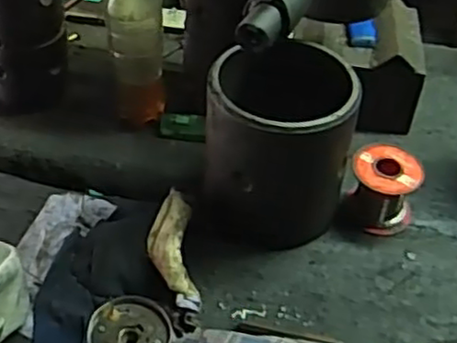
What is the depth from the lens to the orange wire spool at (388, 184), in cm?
53.4
